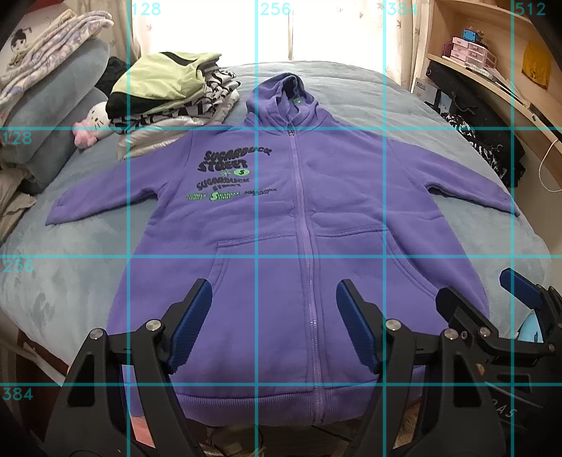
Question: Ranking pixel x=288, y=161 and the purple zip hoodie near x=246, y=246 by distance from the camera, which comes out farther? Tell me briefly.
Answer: I think pixel x=288, y=161.

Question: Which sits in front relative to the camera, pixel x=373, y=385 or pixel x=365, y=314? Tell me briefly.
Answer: Pixel x=365, y=314 is closer to the camera.

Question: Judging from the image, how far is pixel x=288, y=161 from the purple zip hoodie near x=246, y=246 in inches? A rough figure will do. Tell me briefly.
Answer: Straight line: 9 in.

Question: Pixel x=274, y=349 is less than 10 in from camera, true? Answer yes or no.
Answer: yes

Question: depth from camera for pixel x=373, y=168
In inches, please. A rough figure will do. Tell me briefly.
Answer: 16 in.

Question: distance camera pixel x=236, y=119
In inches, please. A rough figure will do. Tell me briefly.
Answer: That's 23 in.

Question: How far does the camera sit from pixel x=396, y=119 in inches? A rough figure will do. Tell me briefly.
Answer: Pixel x=396, y=119 sits about 25 in away.

